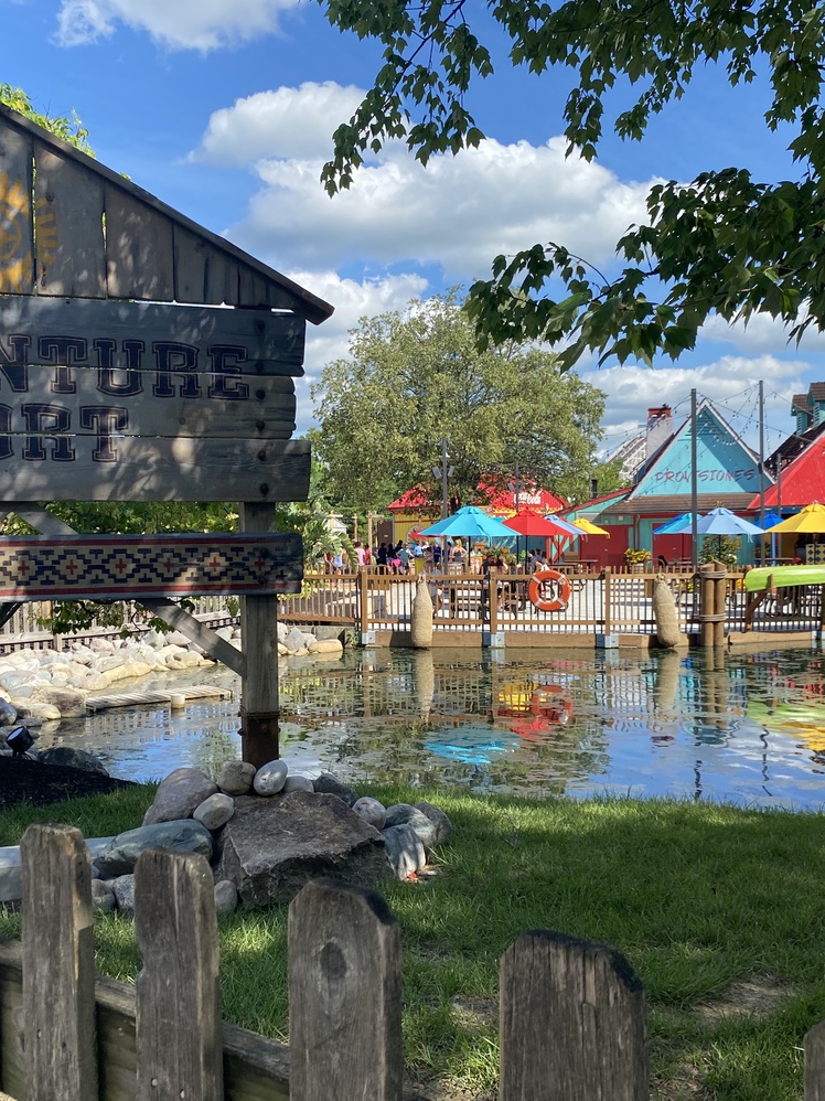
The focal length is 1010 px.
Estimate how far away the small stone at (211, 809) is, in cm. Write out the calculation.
Edges: (202, 825), (231, 796)
True size ≈ 22.0 cm
Apparent size = √((231 − 202)² + (825 − 796)²) = 41 px
Depth = focal length × true size / apparent size = 1010 × 22.0 / 41 = 542.0 cm
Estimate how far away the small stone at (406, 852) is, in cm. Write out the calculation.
Edges: (396, 825), (411, 877)
True size ≈ 29.9 cm
Apparent size = √((411 − 396)² + (877 − 825)²) = 54 px
Depth = focal length × true size / apparent size = 1010 × 29.9 / 54 = 559.2 cm
